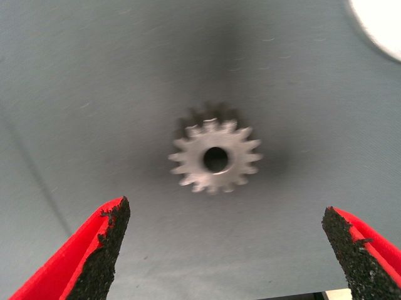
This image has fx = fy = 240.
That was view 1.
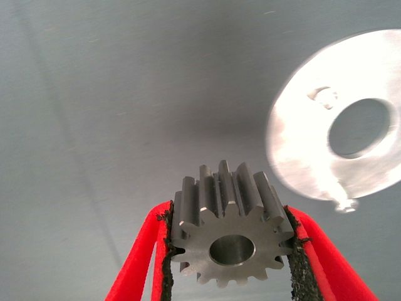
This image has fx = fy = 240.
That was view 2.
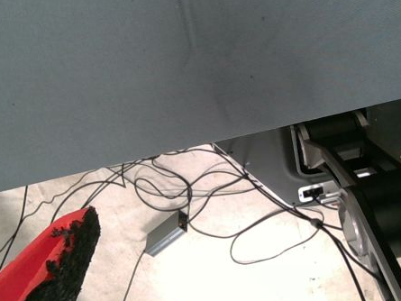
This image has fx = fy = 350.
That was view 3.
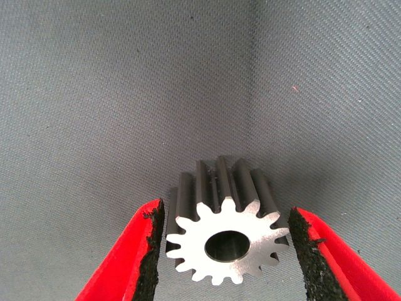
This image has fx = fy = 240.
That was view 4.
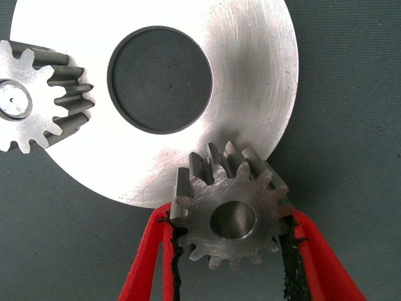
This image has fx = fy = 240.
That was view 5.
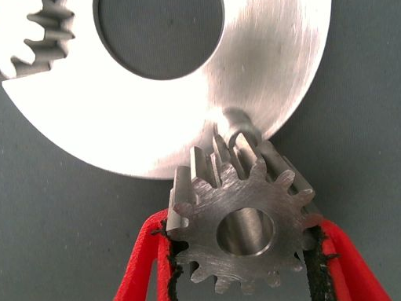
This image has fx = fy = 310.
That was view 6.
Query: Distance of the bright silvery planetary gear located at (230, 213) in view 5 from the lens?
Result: I'd estimate 9 centimetres.
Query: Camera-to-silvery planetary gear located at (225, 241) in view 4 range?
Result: Maybe 9 centimetres.
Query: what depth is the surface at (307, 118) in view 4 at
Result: The camera is 9 centimetres from the surface at (307, 118) in view 4.
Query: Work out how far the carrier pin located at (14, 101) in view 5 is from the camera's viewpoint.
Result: Depth: 9 centimetres.
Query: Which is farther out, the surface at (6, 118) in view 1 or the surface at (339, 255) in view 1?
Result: It's the surface at (6, 118) in view 1.
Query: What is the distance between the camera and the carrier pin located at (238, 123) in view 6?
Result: Estimated at 13 centimetres.
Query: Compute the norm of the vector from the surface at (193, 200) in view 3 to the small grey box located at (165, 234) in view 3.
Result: Around 17 centimetres, point to point.
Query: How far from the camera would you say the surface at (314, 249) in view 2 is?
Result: Its depth is about 7 centimetres.
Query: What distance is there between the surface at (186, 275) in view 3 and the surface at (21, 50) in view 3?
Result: That's roughly 151 centimetres.
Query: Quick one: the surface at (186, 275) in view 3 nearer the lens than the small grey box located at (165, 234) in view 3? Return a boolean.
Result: False
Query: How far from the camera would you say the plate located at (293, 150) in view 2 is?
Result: Approximately 19 centimetres.
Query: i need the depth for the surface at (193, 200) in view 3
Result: 135 centimetres or so.
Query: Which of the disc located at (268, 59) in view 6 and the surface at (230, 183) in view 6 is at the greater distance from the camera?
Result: The disc located at (268, 59) in view 6.
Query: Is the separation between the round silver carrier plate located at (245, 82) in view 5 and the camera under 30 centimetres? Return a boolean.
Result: True
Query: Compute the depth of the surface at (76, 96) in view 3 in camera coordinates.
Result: I'd say 23 centimetres.
